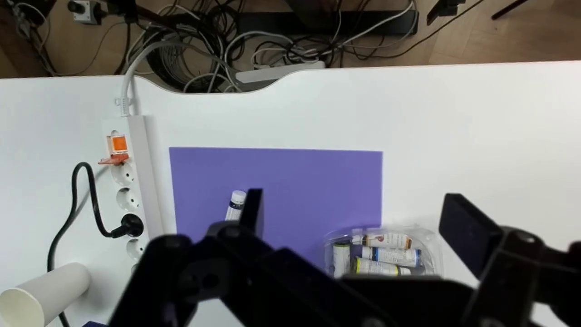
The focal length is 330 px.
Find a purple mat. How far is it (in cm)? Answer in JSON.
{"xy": [290, 181], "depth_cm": 49.8}
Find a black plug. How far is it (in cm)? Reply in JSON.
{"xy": [132, 224], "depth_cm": 52.4}
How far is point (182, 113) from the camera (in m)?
0.513
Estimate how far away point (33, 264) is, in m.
0.634
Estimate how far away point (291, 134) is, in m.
0.485
